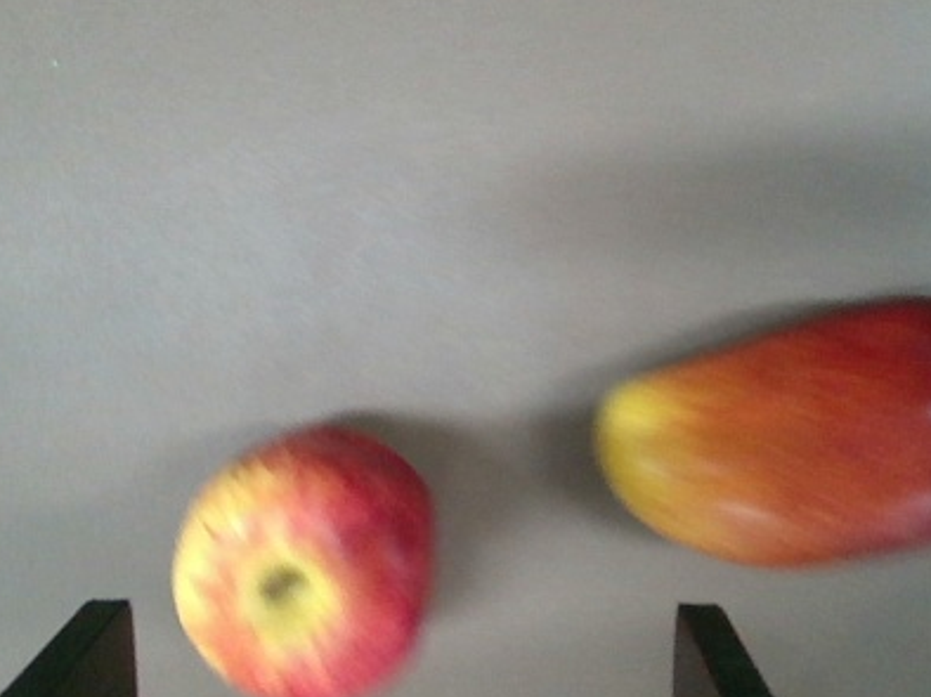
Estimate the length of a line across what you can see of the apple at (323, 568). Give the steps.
Actual size ≈ 6.7 cm
Opposite edges: (177, 539), (432, 590)
Size in pixels = √((432 - 177)² + (590 - 539)²) = 260 px
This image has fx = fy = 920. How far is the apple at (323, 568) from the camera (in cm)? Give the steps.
Depth = focal length · actual size / size in pixels = 920 · 6.7 / 260 = 23.7 cm
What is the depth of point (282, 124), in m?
0.283
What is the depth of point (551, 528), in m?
0.285
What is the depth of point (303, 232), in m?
0.286
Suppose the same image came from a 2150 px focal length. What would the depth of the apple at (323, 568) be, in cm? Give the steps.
Depth = focal length · actual size / size in pixels = 2150 · 6.7 / 260 = 55.4 cm
